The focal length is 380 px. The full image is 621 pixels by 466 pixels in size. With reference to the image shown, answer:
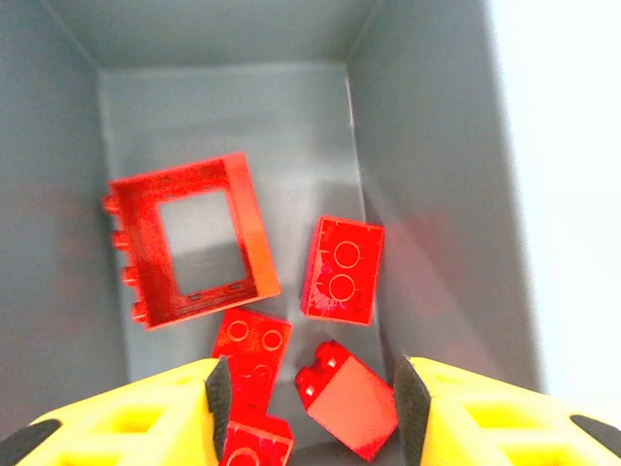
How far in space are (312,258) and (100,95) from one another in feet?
0.43

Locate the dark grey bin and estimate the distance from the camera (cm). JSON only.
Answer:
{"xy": [427, 194], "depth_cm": 14.2}

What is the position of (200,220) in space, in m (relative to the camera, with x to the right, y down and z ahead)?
(-0.053, -0.007, 0.192)

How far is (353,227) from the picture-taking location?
0.18 m

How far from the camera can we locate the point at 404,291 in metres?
0.17

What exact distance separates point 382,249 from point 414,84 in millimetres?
79

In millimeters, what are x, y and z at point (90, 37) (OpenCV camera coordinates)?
(-91, -83, 159)

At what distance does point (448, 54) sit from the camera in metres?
0.12

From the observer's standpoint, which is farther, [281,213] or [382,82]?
[281,213]

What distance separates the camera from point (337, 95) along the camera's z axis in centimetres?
20.8

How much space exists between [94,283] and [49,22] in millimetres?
98

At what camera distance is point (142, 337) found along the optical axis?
185 millimetres

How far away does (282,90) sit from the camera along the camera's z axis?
0.667 ft

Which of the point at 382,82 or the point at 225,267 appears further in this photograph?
the point at 225,267

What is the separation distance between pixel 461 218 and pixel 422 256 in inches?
1.25

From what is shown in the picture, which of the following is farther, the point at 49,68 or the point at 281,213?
the point at 281,213

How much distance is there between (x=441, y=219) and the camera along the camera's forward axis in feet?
0.44

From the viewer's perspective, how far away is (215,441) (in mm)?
81
